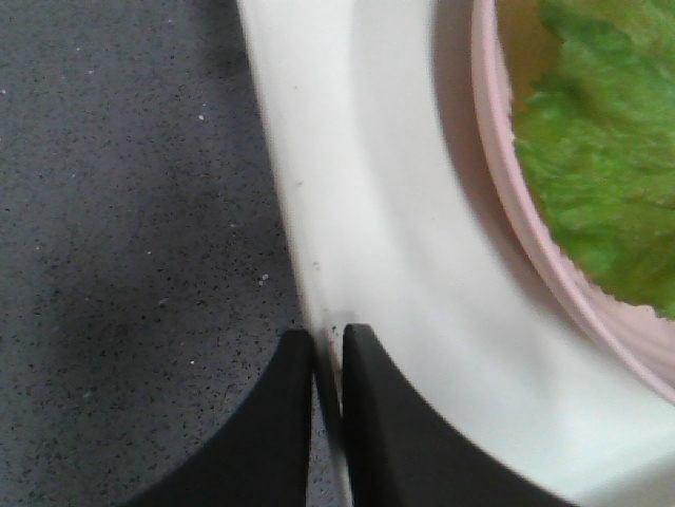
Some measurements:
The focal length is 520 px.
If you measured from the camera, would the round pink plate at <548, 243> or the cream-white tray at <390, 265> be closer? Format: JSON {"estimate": "round pink plate"}
